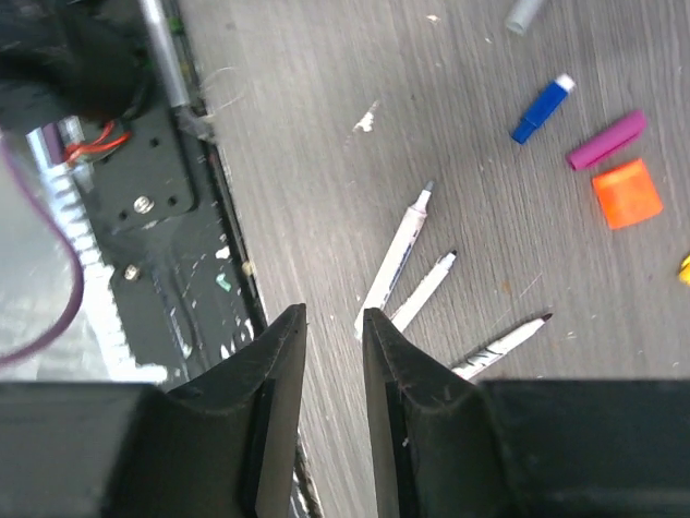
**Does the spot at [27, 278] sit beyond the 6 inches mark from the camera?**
Yes

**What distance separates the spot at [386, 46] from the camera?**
About 10.1 inches.

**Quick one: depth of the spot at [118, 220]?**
Looks like 11.9 inches.

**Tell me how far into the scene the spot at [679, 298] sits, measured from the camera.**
Around 10.0 inches.

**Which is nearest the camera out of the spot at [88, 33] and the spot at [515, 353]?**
Pretty sure it's the spot at [88, 33].

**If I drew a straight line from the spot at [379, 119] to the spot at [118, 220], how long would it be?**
approx 7.7 inches

